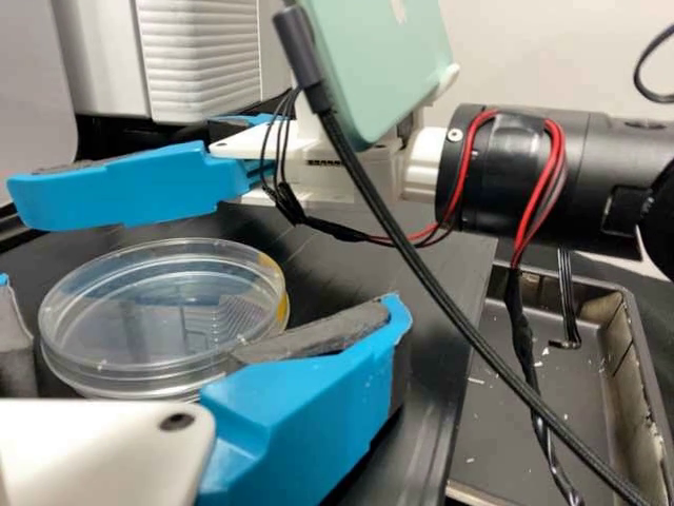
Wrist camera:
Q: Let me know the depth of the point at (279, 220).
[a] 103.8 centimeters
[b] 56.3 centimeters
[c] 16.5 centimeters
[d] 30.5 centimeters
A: d
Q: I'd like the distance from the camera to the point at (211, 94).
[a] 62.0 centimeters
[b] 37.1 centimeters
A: b
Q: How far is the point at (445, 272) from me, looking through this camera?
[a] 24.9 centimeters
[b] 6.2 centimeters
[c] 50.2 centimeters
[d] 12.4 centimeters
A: a
